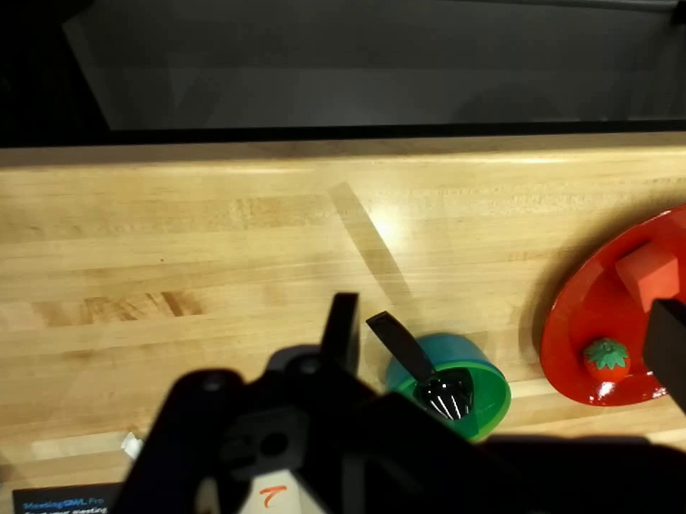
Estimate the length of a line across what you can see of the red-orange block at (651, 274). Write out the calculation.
Actual span ≈ 4.7 cm
Opposite edges: (627, 289), (677, 259)
Span in the image = √((677 - 627)² + (289 - 259)²) = 58 px
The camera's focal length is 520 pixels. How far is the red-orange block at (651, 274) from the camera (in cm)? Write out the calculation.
Depth = focal length × actual span / span in the image = 520 × 4.7 / 58 = 42.1 cm
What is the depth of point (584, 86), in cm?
155.7
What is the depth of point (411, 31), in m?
1.369
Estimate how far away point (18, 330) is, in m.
0.398
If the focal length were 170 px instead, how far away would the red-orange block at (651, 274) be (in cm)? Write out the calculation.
Depth = focal length × actual span / span in the image = 170 × 4.7 / 58 = 13.8 cm
